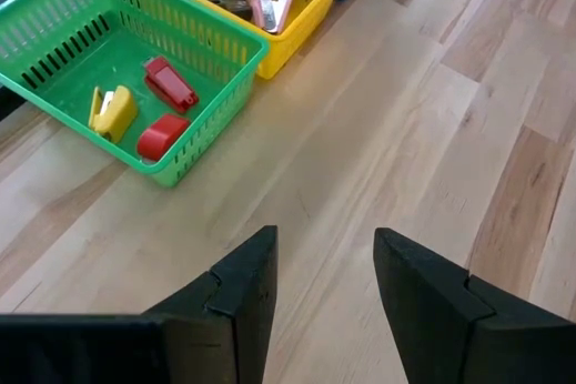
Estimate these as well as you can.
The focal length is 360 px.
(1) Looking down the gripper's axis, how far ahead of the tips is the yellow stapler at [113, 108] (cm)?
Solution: 14.3 cm
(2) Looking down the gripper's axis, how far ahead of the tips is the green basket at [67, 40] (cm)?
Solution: 18.0 cm
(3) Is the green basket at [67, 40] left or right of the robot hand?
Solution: left
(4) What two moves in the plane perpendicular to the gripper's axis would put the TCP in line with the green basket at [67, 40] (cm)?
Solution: left 17.5 cm, then up 6.7 cm
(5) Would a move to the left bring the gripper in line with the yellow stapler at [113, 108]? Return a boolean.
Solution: true
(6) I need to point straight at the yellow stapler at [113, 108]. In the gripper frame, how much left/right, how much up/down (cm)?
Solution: left 13.1 cm, then up 2.4 cm
